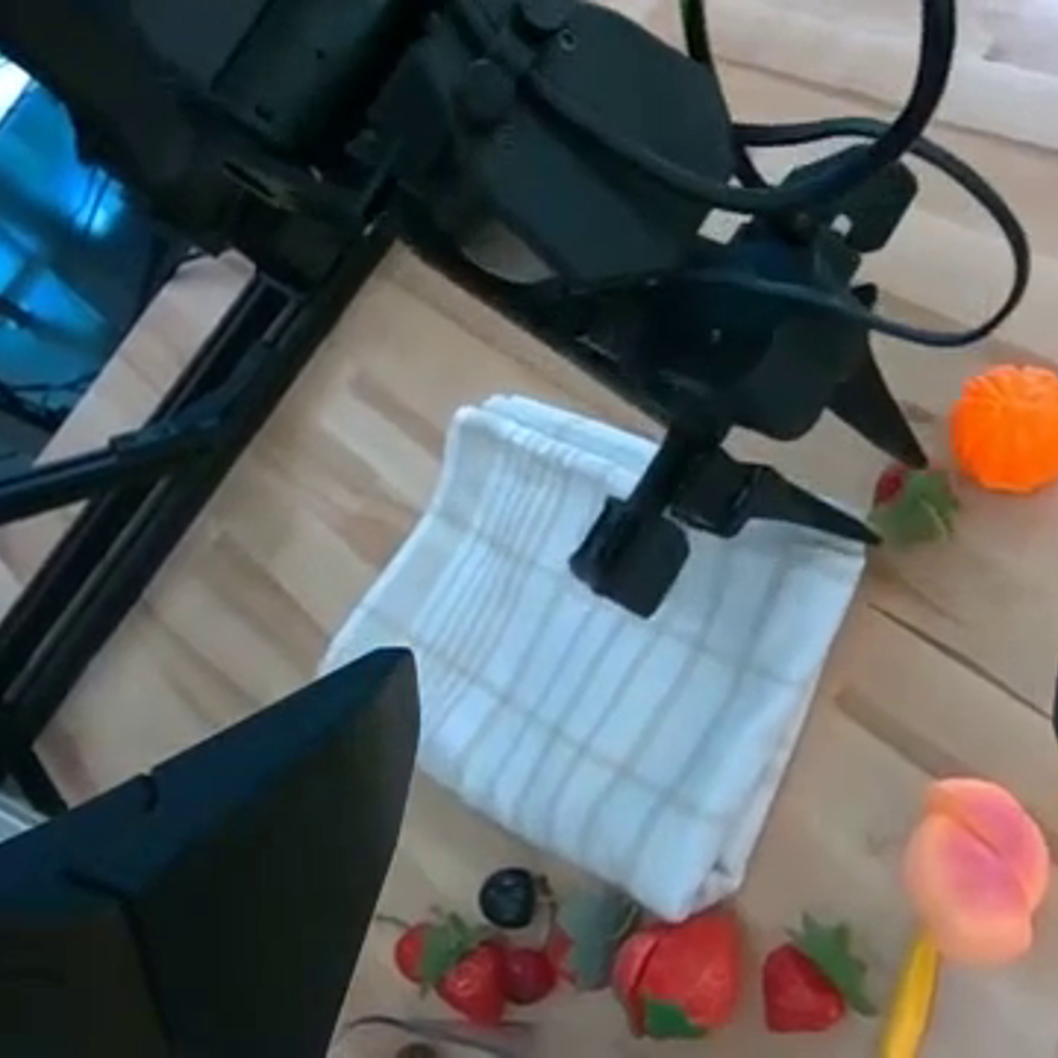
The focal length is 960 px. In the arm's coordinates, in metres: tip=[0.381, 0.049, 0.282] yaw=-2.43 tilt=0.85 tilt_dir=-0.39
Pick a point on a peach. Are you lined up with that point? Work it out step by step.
Peach: at (977, 865)
Where the gripper would land if lowered vertically: (1051, 830)
Gap right in the image: about -0.024 m
Gap up in the image: about -0.011 m
Image right, in the arm's axes = (cos(yaw), sin(yaw)) = (cos(-2.43), sin(-2.43)) = (-0.757, -0.653)
Image up, in the arm's axes = (-sin(yaw), cos(yaw)) = (0.653, -0.757)
Move = gap right * image right + gap up * image up = -0.024 * (-0.757, -0.653) + (-0.011) * (0.653, -0.757) = (0.011, 0.024) m
Goal = tip + move = (0.381, 0.049) + (0.011, 0.024) = (0.392, 0.073) m
Distance to move = sqrt(0.011^2 + 0.024^2) = 0.026 m
Lined up (within 0.02 m)? 0.026 >= 0.02, so no
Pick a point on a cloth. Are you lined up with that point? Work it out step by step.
Cloth: at (609, 718)
Where the gripper would land if lowered vertically: (1051, 830)
Gap right in the image: about -0.171 m
Gap up in the image: about 0.050 m
Image right, in the arm's axes = (cos(yaw), sin(yaw)) = (cos(-2.43), sin(-2.43)) = (-0.757, -0.653)
Image up, in the arm's axes = (-sin(yaw), cos(yaw)) = (0.653, -0.757)
Move = gap right * image right + gap up * image up = -0.171 * (-0.757, -0.653) + 0.050 * (0.653, -0.757) = (0.162, 0.074) m
Goal = tip + move = (0.381, 0.049) + (0.162, 0.074) = (0.543, 0.123) m
Distance to move = sqrt(0.162^2 + 0.074^2) = 0.178 m
Lined up (within 0.02 m)? 0.178 >= 0.02, so no
